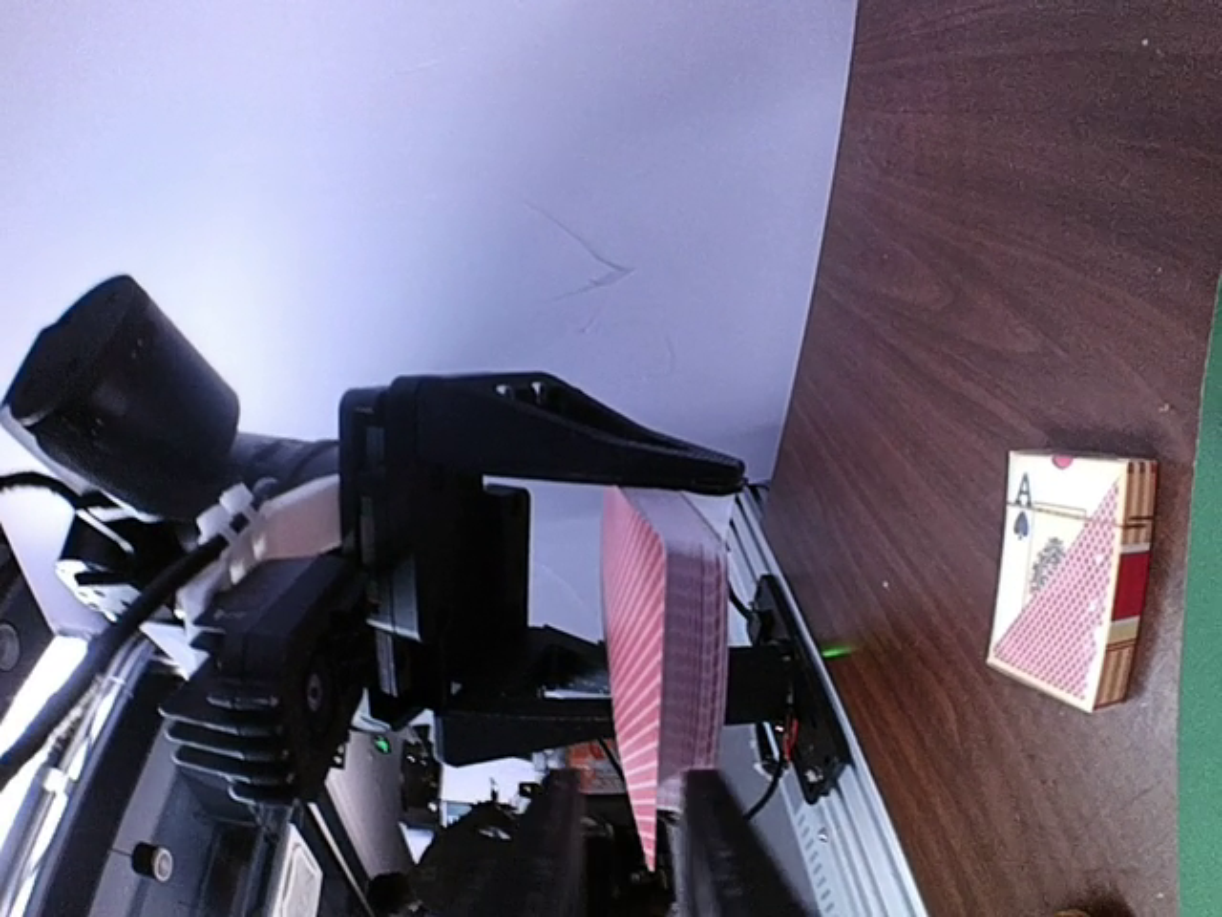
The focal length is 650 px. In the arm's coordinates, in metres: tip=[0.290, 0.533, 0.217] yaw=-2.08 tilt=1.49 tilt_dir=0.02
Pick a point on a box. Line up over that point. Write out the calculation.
Box: at (1079, 511)
Spot straight below the gripper: (630, 800)
Error right in the image ≈ -0.040 m, ignoring height (the point only appears right of the landing spot because of the viewpoint)
Error up in the image ≈ 0.084 m
Image right, in the arm's axes = (cos(yaw), sin(yaw)) = (cos(-2.08), sin(-2.08)) = (-0.487, -0.873)
Image up, in the arm's axes = (-sin(yaw), cos(yaw)) = (0.873, -0.487)
Move = error right * image right + error up * image up = -0.040 * (-0.487, -0.873) + 0.084 * (0.873, -0.487) = (0.093, -0.006) m
Target = tip + move = (0.290, 0.533) + (0.093, -0.006) = (0.383, 0.527) m
Length of the move = sqrt(0.093^2 + (-0.006)^2) = 0.093 m
Lined up to begin with (within 0.02 m)? 0.093 >= 0.02, so no
